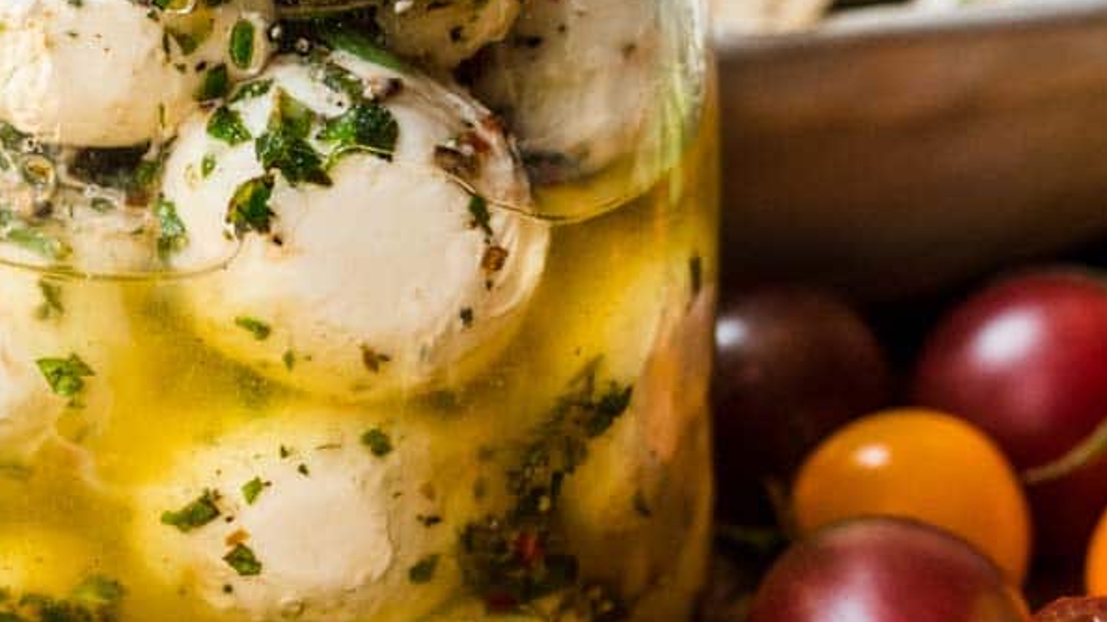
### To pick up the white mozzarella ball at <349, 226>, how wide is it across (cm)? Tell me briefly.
About 2.9 cm, judging by the image.

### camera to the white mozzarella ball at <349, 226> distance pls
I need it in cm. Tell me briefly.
Maybe 35.3 cm.

